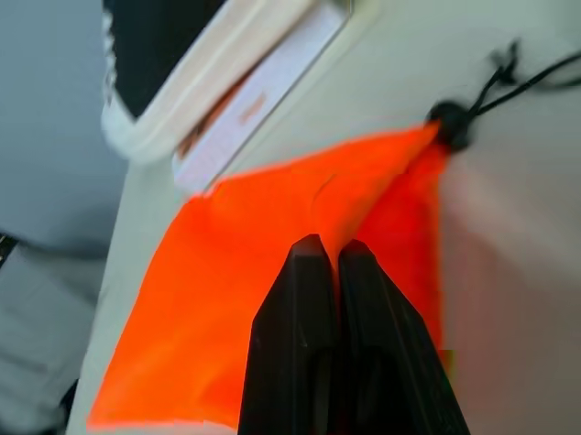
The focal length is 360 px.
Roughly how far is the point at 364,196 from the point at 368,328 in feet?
0.215

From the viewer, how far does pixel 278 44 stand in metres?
0.254

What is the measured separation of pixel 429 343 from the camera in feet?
0.204

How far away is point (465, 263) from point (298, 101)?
179 millimetres

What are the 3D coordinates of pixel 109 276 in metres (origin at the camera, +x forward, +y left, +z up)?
(0.393, 0.198, -0.064)

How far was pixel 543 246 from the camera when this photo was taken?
0.354 feet

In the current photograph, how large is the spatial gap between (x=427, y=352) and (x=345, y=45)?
232 millimetres

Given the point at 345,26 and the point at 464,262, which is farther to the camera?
the point at 345,26

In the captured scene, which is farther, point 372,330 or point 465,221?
point 465,221

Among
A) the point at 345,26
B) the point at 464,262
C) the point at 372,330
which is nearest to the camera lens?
the point at 372,330

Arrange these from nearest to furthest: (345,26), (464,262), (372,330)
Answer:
(372,330), (464,262), (345,26)

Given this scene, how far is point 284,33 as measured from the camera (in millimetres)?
245

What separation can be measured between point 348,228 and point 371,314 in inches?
1.28

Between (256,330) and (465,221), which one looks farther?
(465,221)

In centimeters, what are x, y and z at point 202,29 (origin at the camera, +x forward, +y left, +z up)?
(24.8, 6.1, 13.0)

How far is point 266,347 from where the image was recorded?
0.062m

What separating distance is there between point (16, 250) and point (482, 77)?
3.463 ft

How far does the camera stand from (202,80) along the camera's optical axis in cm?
27.2

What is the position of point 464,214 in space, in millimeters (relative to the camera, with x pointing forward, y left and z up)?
(128, -62, 1)

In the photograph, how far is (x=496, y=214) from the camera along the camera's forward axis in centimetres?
12.1

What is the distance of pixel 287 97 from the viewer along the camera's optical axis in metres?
0.275

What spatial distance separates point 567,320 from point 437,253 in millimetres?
41

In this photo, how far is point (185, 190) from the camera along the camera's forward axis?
328mm
